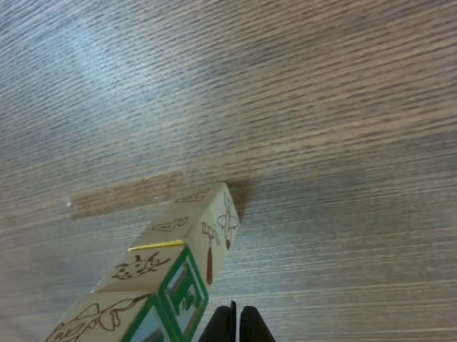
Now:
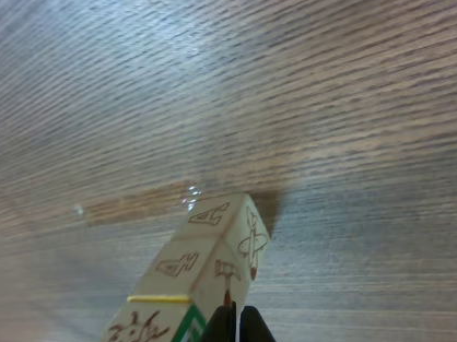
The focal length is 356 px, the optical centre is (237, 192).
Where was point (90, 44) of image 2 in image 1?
[108, 54]
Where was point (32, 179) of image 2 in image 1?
[25, 172]
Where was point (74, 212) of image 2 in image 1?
[62, 205]
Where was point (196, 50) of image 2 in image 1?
[195, 64]
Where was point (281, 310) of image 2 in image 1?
[245, 296]
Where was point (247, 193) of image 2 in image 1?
[224, 182]
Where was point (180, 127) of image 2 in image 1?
[175, 124]
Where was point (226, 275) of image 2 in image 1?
[209, 236]
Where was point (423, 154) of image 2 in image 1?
[357, 148]
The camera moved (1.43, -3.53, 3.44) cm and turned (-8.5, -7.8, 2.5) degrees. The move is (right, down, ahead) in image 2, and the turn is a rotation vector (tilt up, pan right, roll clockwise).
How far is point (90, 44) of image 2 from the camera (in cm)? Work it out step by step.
In image 1: (108, 54)
Lens distortion: small
Without the rotation = (108, 54) rotated by (8.5, 7.8, -2.5) degrees = (147, 1)
Parallax in x = 147 - 90 = 57 px
Pixels from centre = 147 - 237 = -90 px
Depth = (focal length * move right - pixels from centre * move ahead) / parallax = (356 * 1.43 - (-90) * 3.44) / 57 = (509.08 - (-309.6)) / 57 = 818.68 / 57 = 14.4 cm
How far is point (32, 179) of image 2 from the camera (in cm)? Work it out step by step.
In image 1: (25, 172)
Lens distortion: small
Without the rotation = (25, 172) rotated by (8.5, 7.8, -2.5) degrees = (81, 129)
Parallax in y = 129 - 179 = -50 px
Pixels from centre = 129 - 192 = -63 px
Depth = (focal length * move down - pixels from centre * move ahead) / parallax = (356 * (-3.53) - (-63) * 3.44) / (-50) = (-1256.68 - (-216.72)) / (-50) = -1039.96 / (-50) = 20.8 cm
